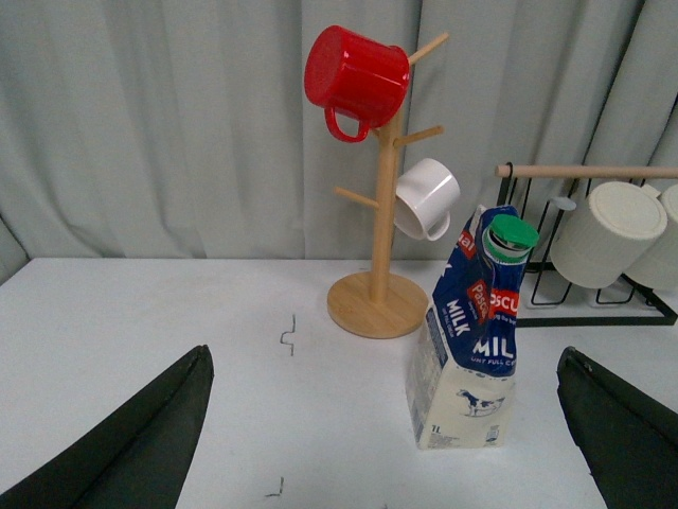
After applying np.flipud to the image, which would appear higher, the wooden mug tree or the cup?
(a) the wooden mug tree
(b) the cup
Answer: (a) the wooden mug tree
Reading the image from its top edge downward, does the wooden mug tree come after the cup?
(a) yes
(b) no
Answer: (a) yes
If the wooden mug tree were moved to exactly where the red mug is, would it look bigger in the photo?
(a) no
(b) yes
Answer: (b) yes
